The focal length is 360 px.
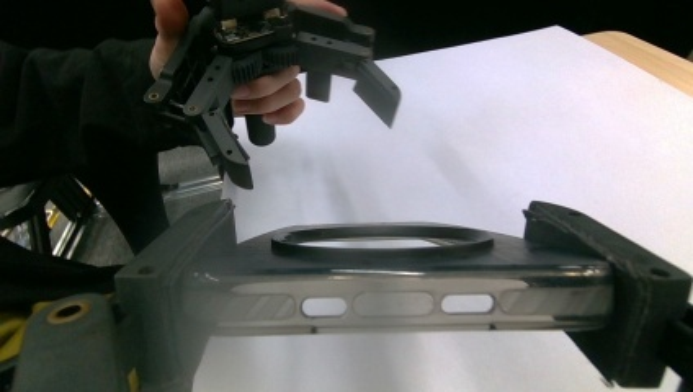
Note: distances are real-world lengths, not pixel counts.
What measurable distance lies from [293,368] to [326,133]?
0.856ft

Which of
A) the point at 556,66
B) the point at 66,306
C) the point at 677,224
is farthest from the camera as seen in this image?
the point at 556,66

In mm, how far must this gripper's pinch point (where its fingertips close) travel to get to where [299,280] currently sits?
51

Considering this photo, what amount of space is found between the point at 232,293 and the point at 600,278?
0.225 feet

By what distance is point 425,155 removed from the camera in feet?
1.175

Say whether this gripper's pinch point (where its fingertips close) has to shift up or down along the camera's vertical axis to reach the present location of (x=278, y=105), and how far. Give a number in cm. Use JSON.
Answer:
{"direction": "up", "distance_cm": 7.3}

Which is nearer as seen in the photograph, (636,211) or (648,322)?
(648,322)

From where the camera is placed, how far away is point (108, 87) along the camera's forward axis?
297 mm

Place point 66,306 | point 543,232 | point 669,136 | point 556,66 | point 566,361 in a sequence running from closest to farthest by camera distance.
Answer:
point 66,306
point 543,232
point 566,361
point 669,136
point 556,66

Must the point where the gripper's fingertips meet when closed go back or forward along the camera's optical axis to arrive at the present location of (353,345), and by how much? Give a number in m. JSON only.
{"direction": "forward", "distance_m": 0.116}

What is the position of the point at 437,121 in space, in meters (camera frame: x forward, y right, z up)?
(0.400, 0.103, 0.083)

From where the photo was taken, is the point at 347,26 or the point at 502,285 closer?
the point at 502,285

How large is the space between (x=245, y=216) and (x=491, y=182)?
0.225 metres

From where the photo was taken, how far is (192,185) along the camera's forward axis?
5.088ft

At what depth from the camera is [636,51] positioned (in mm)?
496

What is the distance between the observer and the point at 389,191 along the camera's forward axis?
32.7 centimetres

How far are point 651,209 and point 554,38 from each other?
1.117 ft

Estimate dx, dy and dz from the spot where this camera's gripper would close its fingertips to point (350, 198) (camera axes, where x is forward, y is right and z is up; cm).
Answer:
(21.6, -0.5, 0.4)

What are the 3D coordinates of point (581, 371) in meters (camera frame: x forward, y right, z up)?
(0.200, 0.134, -0.100)

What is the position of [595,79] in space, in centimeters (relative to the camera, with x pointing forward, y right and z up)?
(41.8, 29.6, 13.8)

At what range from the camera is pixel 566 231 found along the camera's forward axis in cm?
8.4

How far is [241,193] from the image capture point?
35.2cm

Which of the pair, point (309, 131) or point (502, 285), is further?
point (309, 131)

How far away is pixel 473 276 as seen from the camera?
0.066 meters

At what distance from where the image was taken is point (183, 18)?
21.0 centimetres

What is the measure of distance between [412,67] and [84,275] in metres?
0.469

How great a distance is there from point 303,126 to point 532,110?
260 mm
